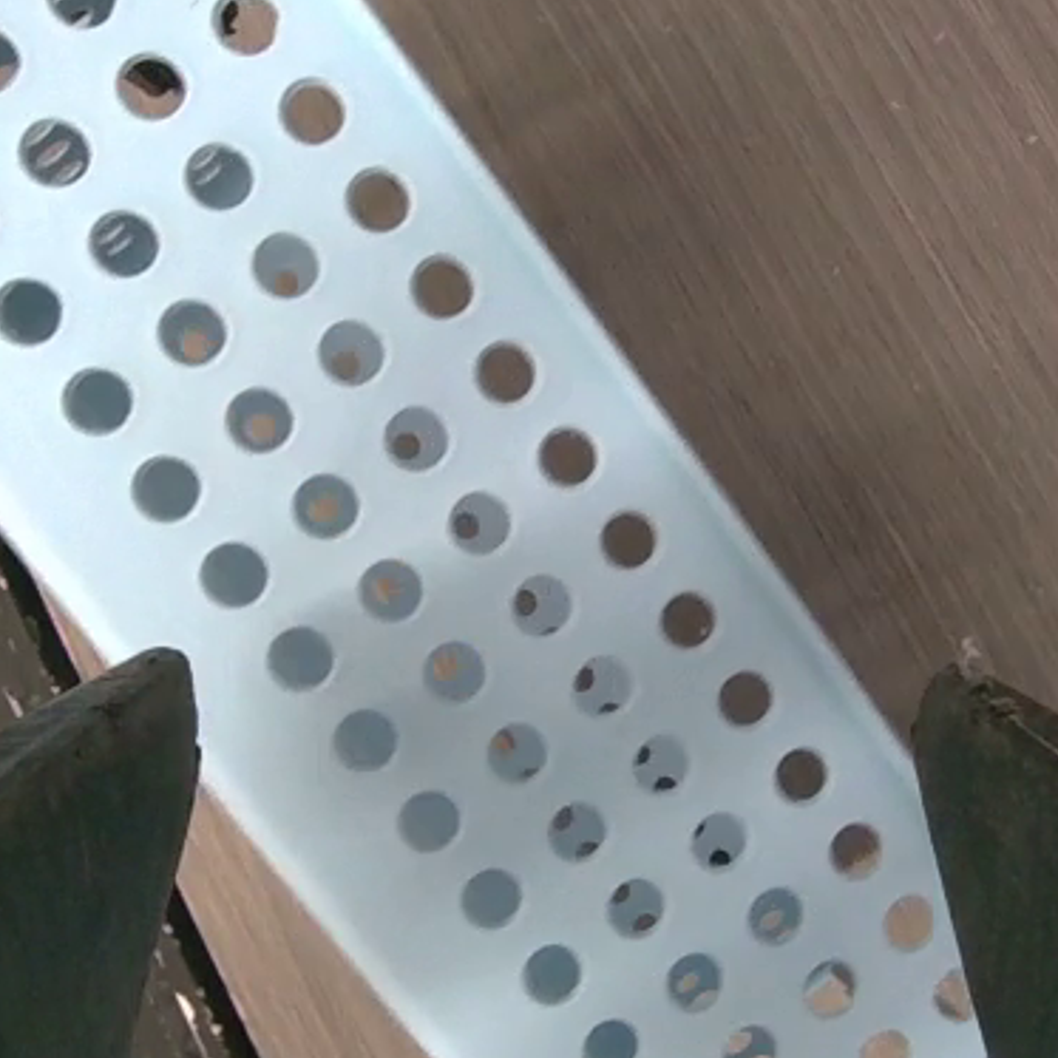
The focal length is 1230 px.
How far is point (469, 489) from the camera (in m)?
0.17
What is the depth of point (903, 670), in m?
0.39
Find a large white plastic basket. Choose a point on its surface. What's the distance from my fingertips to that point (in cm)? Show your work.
Where the fingertips would meet: at (553, 686), depth ≈ 14.9 cm
Large white plastic basket: at (205, 307), depth ≈ 16.1 cm
Forward = object depth - fingertip depth = 16.1 - 14.9 = 1.2 cm
Right of the fingertips ≈ -4.6 cm
Down from the fingertips ≈ -4.8 cm
Straight-line distance = sqrt(forward^2 + right^2 + down^2) = sqrt(1.2^2 + (-4.6)^2 + (-4.8)^2) = 6.8 cm
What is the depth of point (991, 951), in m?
0.12
